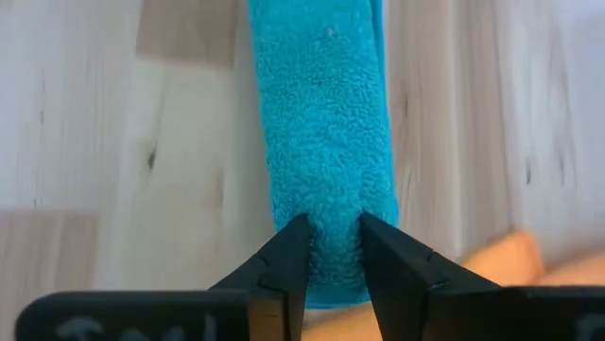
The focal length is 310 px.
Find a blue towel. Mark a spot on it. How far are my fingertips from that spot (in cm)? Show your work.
Where the fingertips would meet: pixel (332, 224), depth ≈ 10.9 cm
Blue towel: pixel (316, 36), depth ≈ 11.9 cm
Forward = object depth - fingertip depth = 11.9 - 10.9 = 1.0 cm
Right of the fingertips ≈ -0.5 cm
Down from the fingertips ≈ -7.1 cm
Distance = √(forward² + right² + down²) = √(1.0² + (-0.5)² + (-7.1)²) = 7.2 cm
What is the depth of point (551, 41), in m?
0.211
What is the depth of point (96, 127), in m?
0.141
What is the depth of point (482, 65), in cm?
19.5
